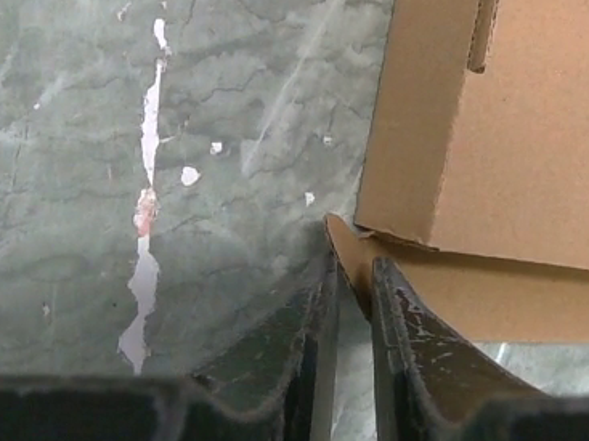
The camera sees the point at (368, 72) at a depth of 16 cm.
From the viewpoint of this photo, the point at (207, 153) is 14 cm away.
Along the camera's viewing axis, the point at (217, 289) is 15 cm out.
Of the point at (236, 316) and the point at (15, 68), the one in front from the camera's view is the point at (15, 68).
